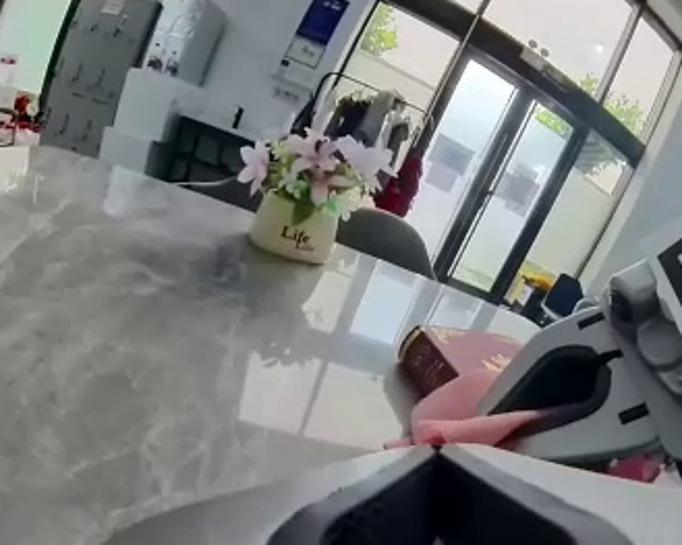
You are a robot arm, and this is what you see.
I'd like the distance from the camera to the book located at (438, 355). No need to be exact.
251 millimetres
What depth would a depth sensor at the camera report for the cloth located at (465, 425)? No need to be exact.
139 millimetres
the depth at the spot at (486, 307)? No need to be exact.
602 millimetres
Let me know how far beyond the spot at (587, 322) the spot at (270, 23) sits along the viewing direction. No need to be exact.
2336 millimetres
How far from the camera would you say the spot at (314, 195) is? No need to be exact.
423 millimetres
State how much farther from the camera the spot at (494, 282) is than the spot at (341, 81). No need to be exact.
688 millimetres
